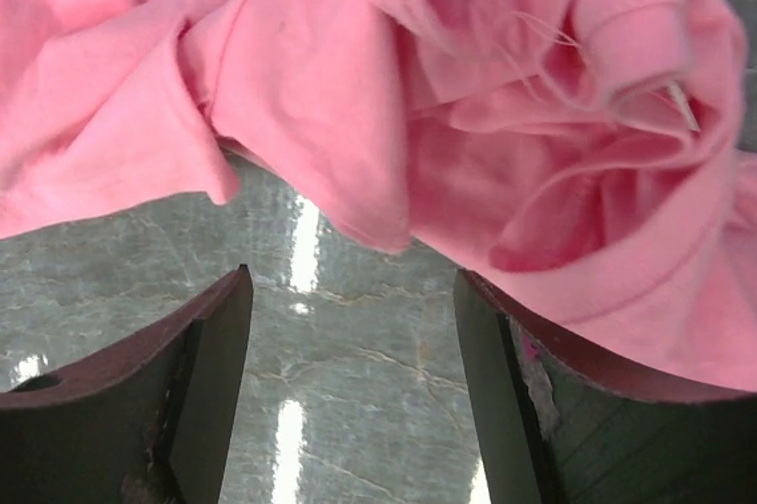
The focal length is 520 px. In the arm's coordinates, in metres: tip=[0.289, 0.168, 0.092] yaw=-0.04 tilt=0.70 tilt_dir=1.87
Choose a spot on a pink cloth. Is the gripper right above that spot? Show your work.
Pink cloth: at (366, 39)
Spot straight below the gripper: (381, 248)
Offset right in the image ≈ -0.001 m
Offset up in the image ≈ 0.068 m
Image right, in the arm's axes = (cos(yaw), sin(yaw)) = (cos(-0.04), sin(-0.04)) = (0.999, -0.040)
Image up, in the arm's axes = (-sin(yaw), cos(yaw)) = (0.040, 0.999)
Move = offset right × image right + offset up × image up = -0.001 × (0.999, -0.040) + 0.068 × (0.040, 0.999) = (0.002, 0.068) m
Target = tip + move = (0.289, 0.168) + (0.002, 0.068) = (0.291, 0.236) m
Length of the move = √(0.002² + 0.068²) = 0.068 m
Lined up (within 0.02 m)? 0.068 ≥ 0.02, so no
